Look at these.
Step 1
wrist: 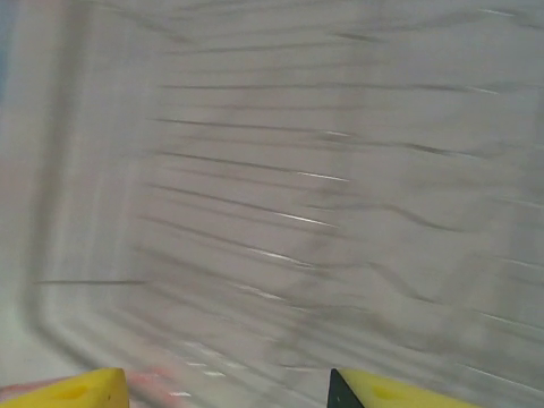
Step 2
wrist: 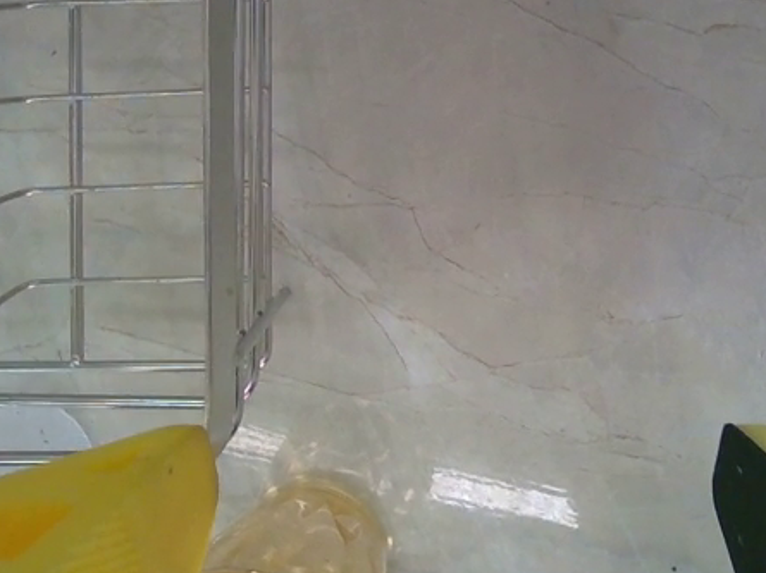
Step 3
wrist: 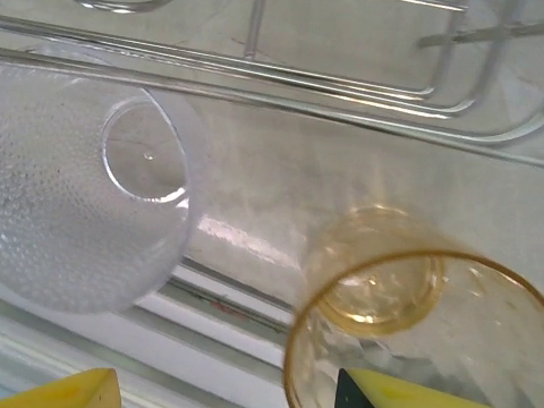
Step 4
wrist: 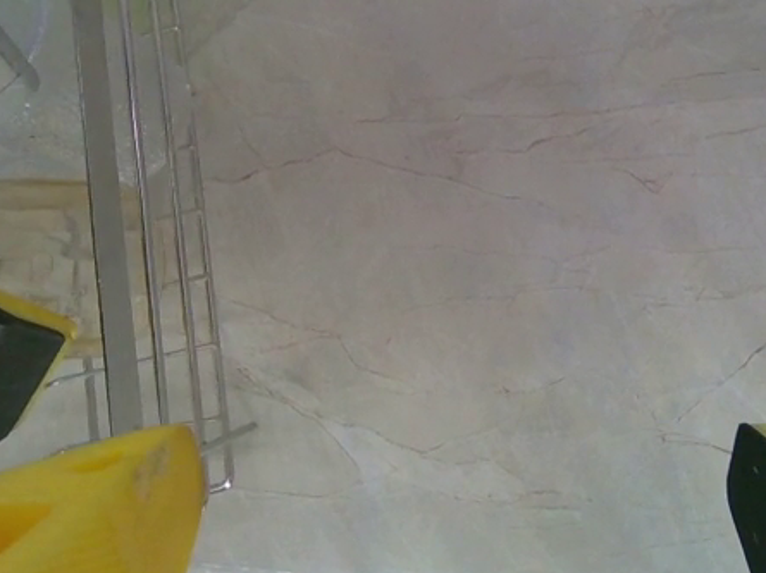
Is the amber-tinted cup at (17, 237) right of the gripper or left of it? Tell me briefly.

Hmm, left.

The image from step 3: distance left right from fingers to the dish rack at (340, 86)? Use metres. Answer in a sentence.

My estimate is 0.045 meters to the right.

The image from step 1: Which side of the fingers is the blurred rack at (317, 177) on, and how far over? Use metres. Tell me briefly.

Looks like 0.069 meters to the right.

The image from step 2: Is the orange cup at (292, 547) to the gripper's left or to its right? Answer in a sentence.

The answer is left.

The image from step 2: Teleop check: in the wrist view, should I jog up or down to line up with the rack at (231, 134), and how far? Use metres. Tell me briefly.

Roughly 0.028 meters up.

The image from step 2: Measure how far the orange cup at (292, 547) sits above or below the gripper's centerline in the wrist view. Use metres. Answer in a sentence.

That's 0.096 meters down, gripper frame.

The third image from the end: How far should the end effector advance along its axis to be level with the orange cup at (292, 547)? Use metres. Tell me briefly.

0.058 meters from the fingertips.

